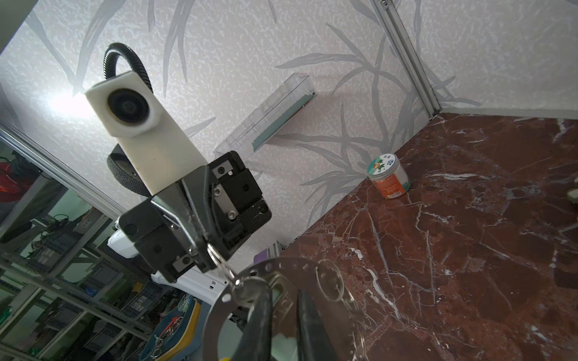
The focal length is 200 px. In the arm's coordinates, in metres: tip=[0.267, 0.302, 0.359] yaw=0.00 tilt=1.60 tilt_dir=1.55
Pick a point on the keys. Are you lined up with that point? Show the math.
Keys: pixel (281, 302)
Going straight down, the gripper lands: below the picture
Offset right in the picture ≈ 0.000 m
Offset up in the picture ≈ 0.000 m
Picture right, in the arm's axes = (cos(yaw), sin(yaw)) = (cos(0.00), sin(0.00)) = (1.000, 0.000)
Picture up, in the arm's axes = (-sin(yaw), cos(yaw)) = (0.000, 1.000)
Move = offset right × picture right + offset up × picture up = 0.000 × (1.000, 0.000) + 0.000 × (0.000, 1.000) = (0.000, 0.000) m
New position = tip + move = (0.267, 0.302) + (0.000, 0.000) = (0.267, 0.302) m
Length of the move = √(0.000² + 0.000²) = 0.000 m
Lined up (within 0.02 m)? 0.000 < 0.02, so yes
